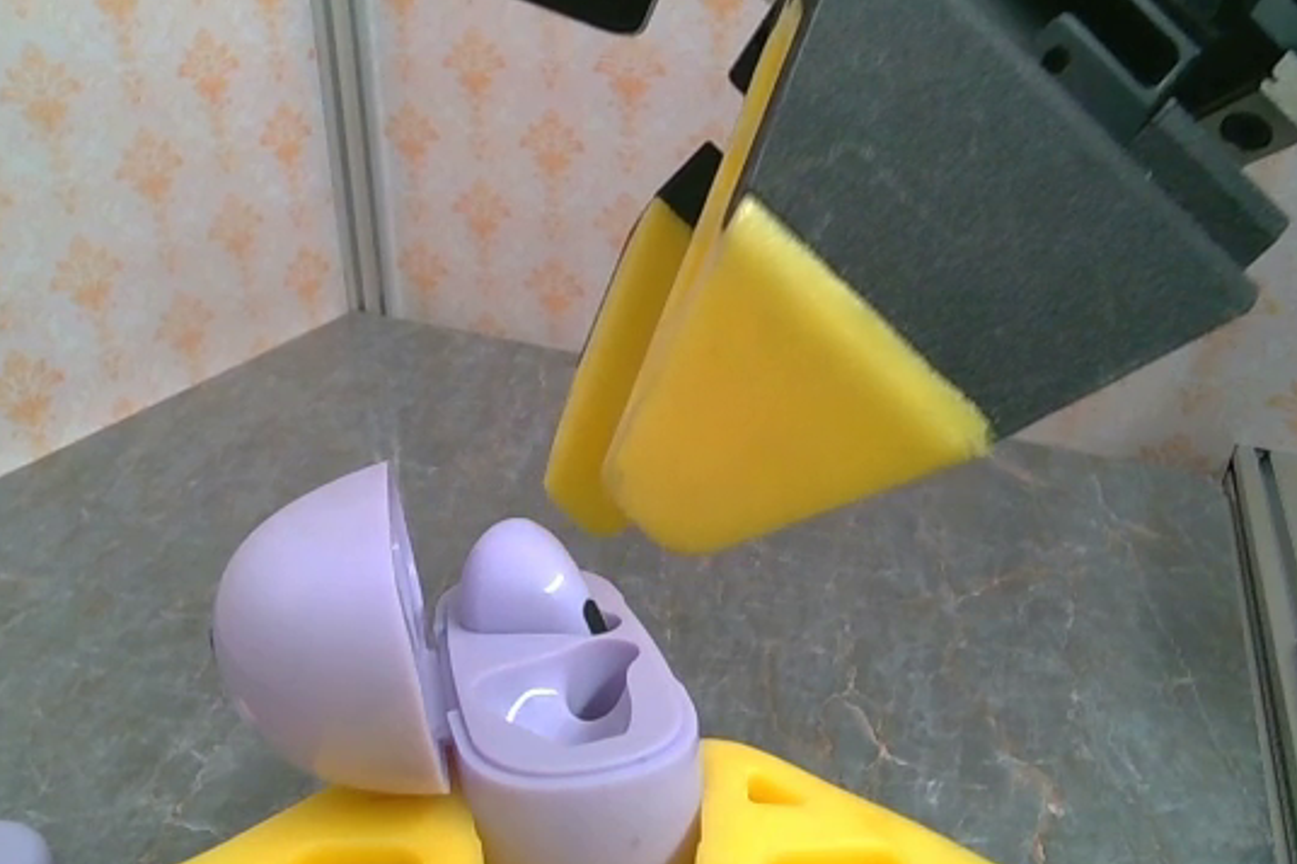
As a shutter curtain closes across the frame starting from the right, which is hidden last, the lid at (x=323, y=649) or the earbud at (x=521, y=584)?
=> the lid
If the photo is rotated 180 degrees, on which side of the earbud at (x=521, y=584) does the lid at (x=323, y=649) appear, right or left?
=> right
